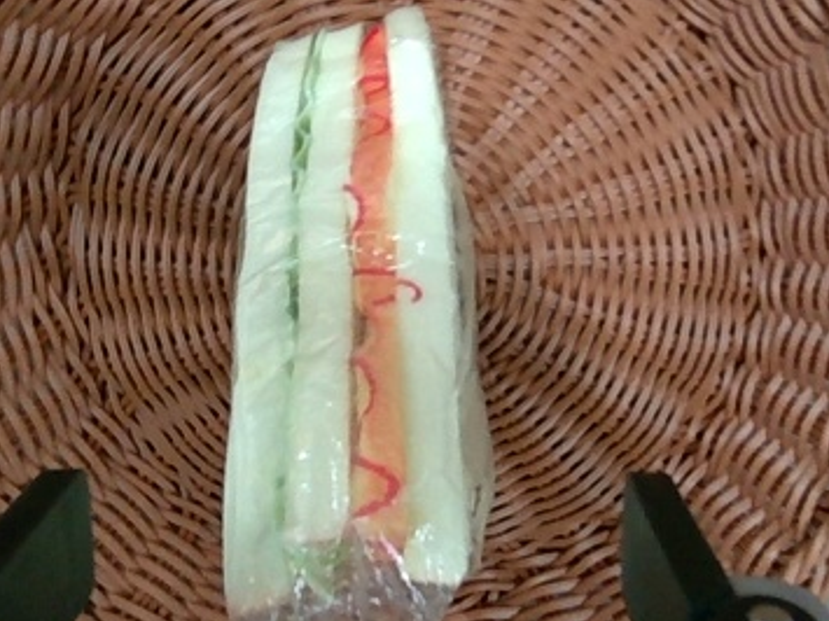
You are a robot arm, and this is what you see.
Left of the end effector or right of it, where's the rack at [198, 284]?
Not in this picture
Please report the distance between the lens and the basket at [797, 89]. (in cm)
25.2
